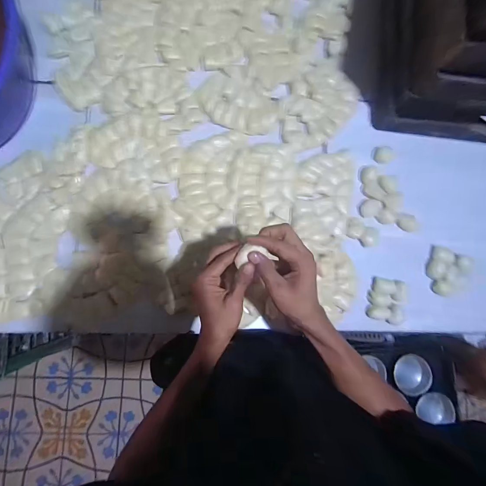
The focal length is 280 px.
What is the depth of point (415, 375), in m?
1.161
